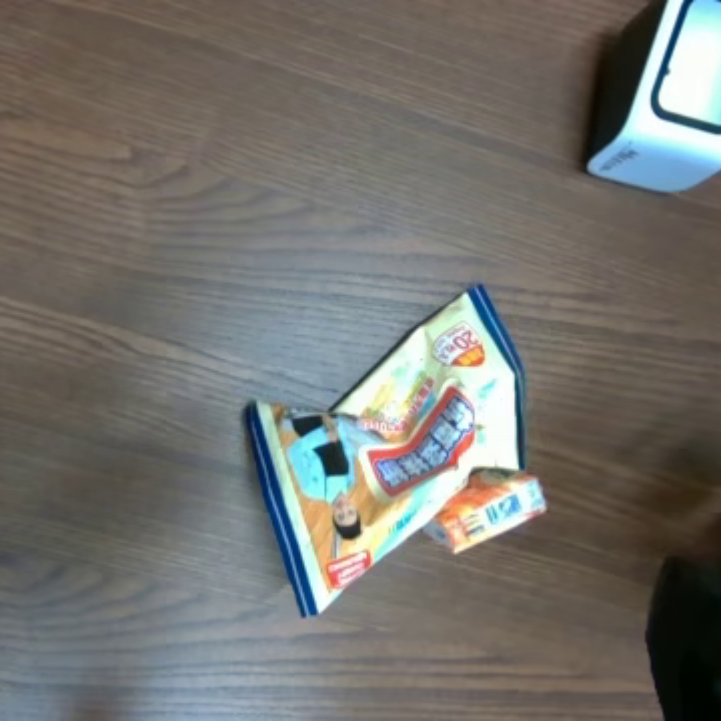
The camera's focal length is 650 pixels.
Tell the distance of the fingers tips to the yellow packet located at (367, 463).
Approximately 33.0 centimeters.
